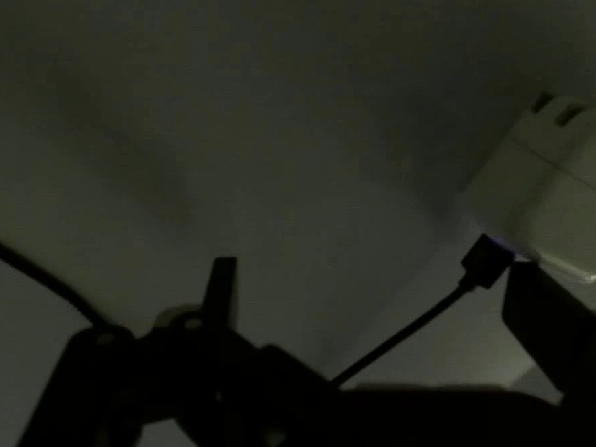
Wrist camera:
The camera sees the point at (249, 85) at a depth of 0.145 m.
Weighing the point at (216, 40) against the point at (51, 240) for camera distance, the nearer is the point at (216, 40).
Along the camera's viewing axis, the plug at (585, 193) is 0.139 m out.
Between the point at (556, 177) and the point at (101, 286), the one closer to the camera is the point at (556, 177).
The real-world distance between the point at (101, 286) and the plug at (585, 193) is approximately 0.154 m.
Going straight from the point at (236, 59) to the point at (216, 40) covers 0.008 m.
